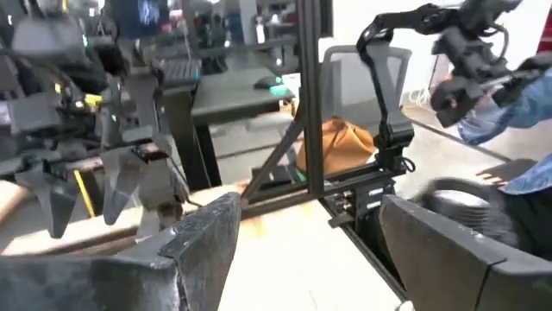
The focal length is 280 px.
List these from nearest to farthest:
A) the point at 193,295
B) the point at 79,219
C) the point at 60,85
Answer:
the point at 193,295 < the point at 60,85 < the point at 79,219

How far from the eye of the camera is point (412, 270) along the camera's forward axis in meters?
0.082

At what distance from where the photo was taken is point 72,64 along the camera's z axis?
0.283m

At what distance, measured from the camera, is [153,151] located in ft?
1.079

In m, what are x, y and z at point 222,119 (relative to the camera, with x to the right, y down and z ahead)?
(-0.175, -0.121, 0.878)

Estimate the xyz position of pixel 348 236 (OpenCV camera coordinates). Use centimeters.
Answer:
(15.3, 17.0, 60.5)

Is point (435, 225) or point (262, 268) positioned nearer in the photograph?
point (435, 225)

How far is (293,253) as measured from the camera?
1.904 feet

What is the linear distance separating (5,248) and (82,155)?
0.589 meters

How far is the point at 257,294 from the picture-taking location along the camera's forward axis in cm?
50.5

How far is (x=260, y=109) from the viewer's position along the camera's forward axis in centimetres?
89.1

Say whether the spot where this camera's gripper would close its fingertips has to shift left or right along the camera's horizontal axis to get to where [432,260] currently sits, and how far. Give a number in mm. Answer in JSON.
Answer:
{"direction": "right", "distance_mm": 30}

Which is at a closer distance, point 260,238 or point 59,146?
point 59,146

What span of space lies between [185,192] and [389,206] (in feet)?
1.976

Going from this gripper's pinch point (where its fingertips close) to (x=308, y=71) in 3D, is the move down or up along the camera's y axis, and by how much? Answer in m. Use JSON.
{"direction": "up", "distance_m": 0.195}

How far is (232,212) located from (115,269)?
54 millimetres

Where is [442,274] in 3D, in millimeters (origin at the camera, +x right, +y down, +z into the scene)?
(41, 29, 69)

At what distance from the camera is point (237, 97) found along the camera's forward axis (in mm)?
915

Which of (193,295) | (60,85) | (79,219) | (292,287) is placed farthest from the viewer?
(79,219)

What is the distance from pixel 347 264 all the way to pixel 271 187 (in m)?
0.313

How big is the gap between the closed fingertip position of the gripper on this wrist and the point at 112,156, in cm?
28.1

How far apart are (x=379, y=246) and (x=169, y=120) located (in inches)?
26.33

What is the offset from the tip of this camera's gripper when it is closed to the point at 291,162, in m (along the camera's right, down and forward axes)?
(0.030, -0.005, 0.731)

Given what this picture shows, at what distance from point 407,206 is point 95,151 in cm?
32.7

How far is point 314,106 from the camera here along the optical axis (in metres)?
0.600

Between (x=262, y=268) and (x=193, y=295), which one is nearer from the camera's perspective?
(x=193, y=295)

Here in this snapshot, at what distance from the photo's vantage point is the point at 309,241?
0.605 m
